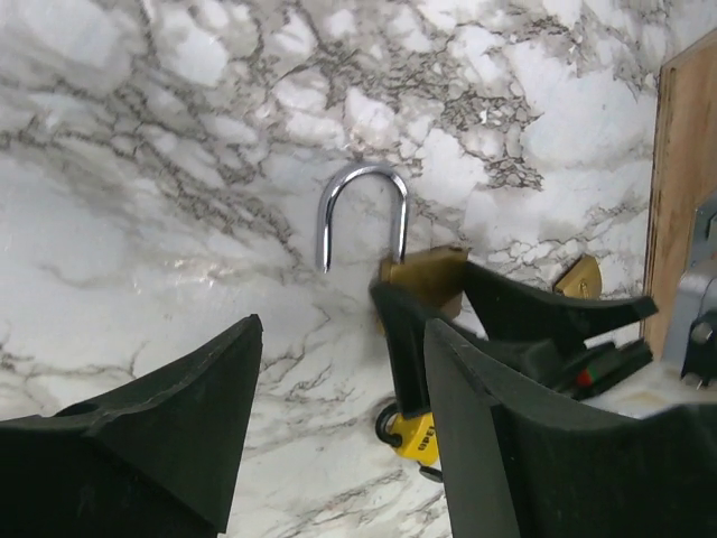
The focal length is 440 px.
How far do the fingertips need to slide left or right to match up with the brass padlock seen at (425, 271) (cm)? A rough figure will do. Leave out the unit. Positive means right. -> 5
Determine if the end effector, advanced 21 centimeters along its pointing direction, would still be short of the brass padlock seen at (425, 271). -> no
